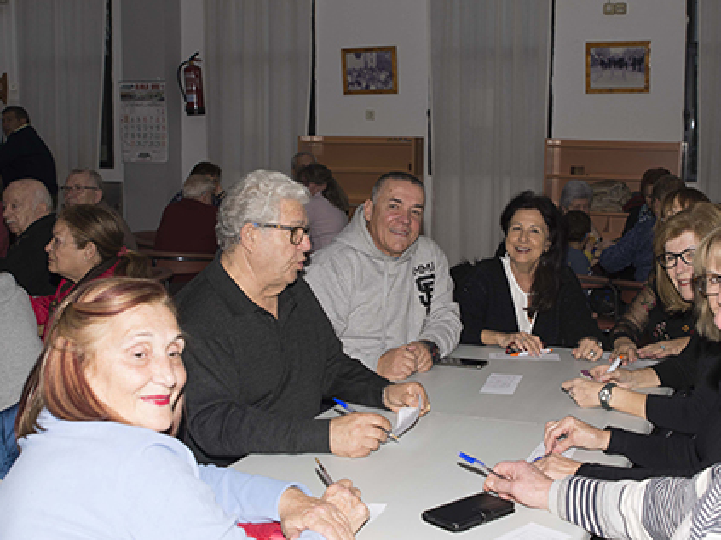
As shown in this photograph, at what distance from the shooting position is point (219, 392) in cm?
223

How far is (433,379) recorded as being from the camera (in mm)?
2918

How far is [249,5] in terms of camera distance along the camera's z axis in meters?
8.64

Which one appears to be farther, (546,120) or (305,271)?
(546,120)

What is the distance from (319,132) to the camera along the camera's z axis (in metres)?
8.65

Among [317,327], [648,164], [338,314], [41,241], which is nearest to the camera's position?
[317,327]

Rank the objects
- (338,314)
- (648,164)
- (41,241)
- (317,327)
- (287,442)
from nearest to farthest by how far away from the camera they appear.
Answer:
1. (287,442)
2. (317,327)
3. (338,314)
4. (41,241)
5. (648,164)

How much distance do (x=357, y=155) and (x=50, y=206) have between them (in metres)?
4.14

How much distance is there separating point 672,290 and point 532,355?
1.88 ft

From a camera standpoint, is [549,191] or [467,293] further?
[549,191]

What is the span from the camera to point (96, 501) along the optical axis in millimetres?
1300

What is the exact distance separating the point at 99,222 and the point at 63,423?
214cm

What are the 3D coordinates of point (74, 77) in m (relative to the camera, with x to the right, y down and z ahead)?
(-3.10, -2.09, 9.40)

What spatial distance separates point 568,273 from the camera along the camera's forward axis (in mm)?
3789

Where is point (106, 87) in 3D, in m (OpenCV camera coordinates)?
(-2.74, -1.98, 9.38)

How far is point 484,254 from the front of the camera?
805cm

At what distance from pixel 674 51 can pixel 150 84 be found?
509cm

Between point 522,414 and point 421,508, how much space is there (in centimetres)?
78

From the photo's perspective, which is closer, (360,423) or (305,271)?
(360,423)

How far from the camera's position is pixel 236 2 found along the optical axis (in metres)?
8.70

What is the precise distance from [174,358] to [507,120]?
6.72 m

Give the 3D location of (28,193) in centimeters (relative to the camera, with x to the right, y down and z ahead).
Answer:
(-175, -41, 461)

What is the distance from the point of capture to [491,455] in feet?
7.05
